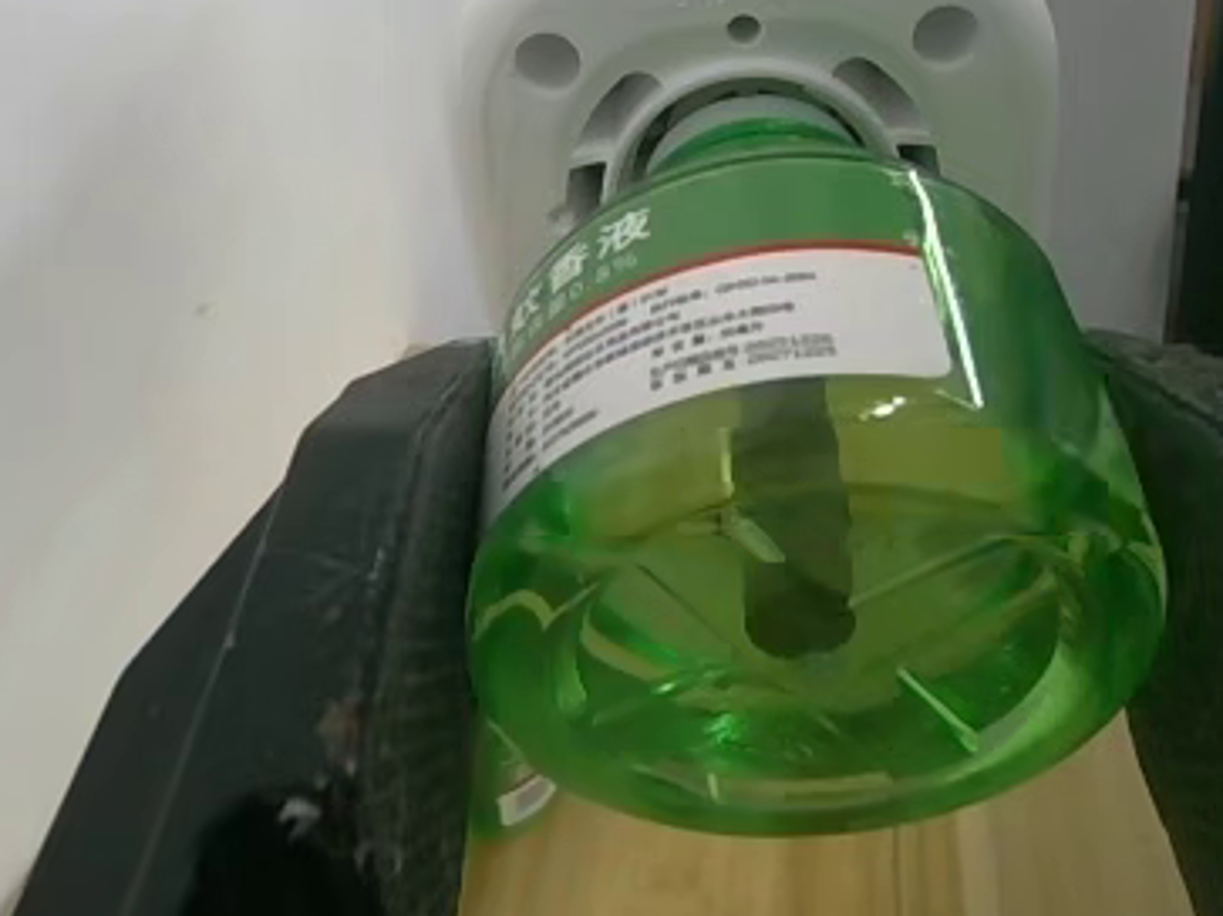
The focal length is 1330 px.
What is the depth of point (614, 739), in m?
0.081
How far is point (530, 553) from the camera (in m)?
0.072
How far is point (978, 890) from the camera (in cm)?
31.3
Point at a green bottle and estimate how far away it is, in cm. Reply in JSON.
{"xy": [823, 567], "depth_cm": 7.3}
